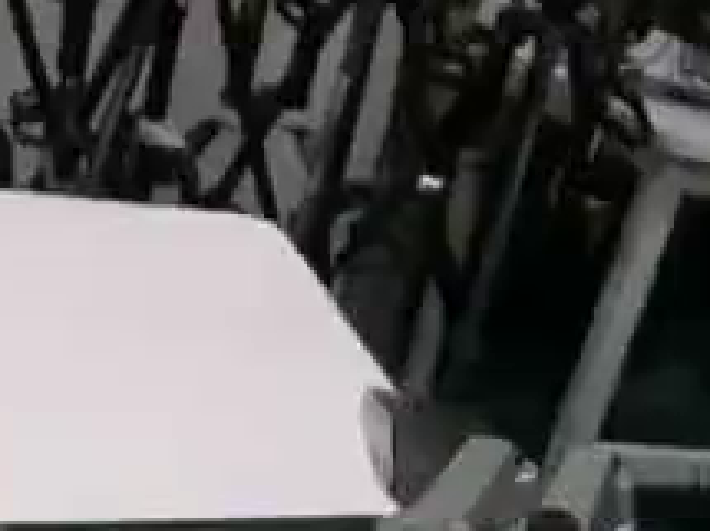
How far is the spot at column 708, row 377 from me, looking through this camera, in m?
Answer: Approximately 1.911 m
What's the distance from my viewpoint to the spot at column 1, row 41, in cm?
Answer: Approximately 159.4 cm
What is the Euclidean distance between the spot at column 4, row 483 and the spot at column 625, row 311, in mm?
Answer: Approximately 1252 mm
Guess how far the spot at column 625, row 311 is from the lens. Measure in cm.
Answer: Approximately 158.7 cm
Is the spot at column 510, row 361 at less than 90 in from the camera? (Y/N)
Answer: Y
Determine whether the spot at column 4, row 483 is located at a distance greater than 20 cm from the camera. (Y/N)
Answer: Y
